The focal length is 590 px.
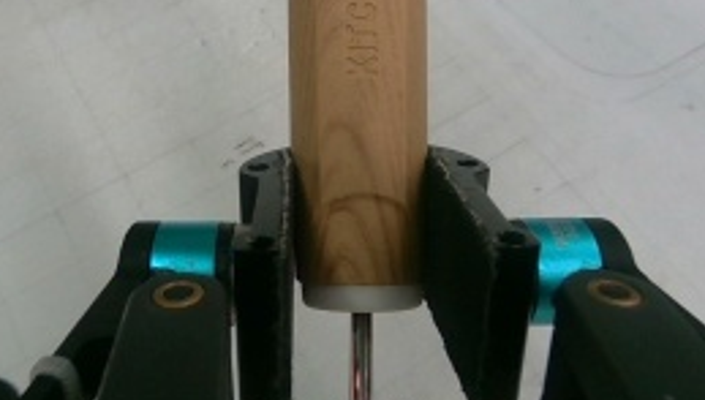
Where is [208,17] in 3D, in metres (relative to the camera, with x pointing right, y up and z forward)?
(-0.055, 0.069, 0.216)

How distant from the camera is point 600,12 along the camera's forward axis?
0.23m

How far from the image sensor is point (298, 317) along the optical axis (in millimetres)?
172

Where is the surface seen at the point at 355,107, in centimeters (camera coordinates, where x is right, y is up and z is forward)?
(0.0, 1.4, 8.8)

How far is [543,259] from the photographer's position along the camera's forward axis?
0.08 meters

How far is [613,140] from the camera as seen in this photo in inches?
7.93

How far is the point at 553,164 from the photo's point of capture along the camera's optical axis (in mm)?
196

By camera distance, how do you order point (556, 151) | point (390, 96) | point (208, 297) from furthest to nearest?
point (556, 151), point (390, 96), point (208, 297)

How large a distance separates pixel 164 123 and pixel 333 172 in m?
0.13

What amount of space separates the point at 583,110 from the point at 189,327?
179 millimetres

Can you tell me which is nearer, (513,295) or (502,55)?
(513,295)

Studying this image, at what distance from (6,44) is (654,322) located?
225 millimetres

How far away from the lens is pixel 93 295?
17.0 cm

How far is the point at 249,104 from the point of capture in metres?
0.20

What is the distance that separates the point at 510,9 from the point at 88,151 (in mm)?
160

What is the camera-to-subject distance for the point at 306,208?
3.58 inches

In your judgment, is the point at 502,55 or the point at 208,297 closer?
the point at 208,297
